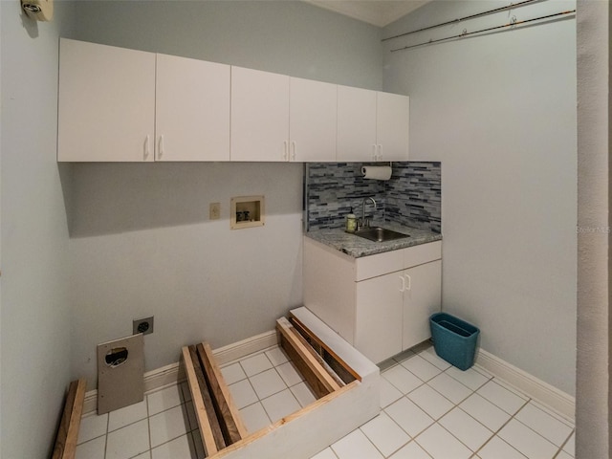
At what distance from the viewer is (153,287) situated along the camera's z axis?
202 centimetres

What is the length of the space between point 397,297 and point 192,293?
1455 millimetres

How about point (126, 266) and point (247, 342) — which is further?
point (247, 342)

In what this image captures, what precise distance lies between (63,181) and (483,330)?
9.27ft

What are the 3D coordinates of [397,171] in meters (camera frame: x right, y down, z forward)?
(0.83, -0.53, 2.81)

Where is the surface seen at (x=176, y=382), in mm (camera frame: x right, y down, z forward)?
(-905, 1072, 2150)

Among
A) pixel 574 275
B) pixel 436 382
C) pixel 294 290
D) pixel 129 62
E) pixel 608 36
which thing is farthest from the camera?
pixel 294 290

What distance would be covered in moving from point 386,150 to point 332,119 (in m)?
0.60

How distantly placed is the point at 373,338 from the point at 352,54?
2.35 m

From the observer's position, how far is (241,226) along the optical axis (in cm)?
228

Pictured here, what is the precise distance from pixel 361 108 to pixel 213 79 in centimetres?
112

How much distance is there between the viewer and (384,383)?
2.13m

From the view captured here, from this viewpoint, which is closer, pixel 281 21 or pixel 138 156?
pixel 138 156

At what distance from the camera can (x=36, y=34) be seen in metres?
1.13

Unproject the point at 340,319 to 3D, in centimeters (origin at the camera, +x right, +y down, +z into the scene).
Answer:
(25, 64, 217)

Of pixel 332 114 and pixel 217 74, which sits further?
pixel 332 114

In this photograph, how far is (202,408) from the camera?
5.41 ft

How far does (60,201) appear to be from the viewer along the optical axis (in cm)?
152

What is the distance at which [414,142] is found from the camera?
2.63 metres

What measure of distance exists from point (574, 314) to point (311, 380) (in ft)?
5.48

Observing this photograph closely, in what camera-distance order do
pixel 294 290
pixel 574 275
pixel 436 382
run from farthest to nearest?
pixel 294 290
pixel 436 382
pixel 574 275

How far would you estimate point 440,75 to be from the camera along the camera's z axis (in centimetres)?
238

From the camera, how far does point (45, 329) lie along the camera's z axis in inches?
52.4
